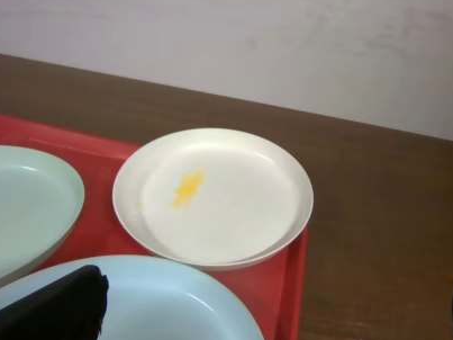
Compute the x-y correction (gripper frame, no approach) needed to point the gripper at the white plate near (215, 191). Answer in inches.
You'd move 2.6 in to the left and 4.7 in down.
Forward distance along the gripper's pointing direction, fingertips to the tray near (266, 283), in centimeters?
Estimated 15.3 cm.
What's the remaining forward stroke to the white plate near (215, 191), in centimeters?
Close to 24.8 cm.
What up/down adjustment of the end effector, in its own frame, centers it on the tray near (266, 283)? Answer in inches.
The TCP, moving up or down in the tool frame to center on the tray near (266, 283), needs to go 5.9 in down.
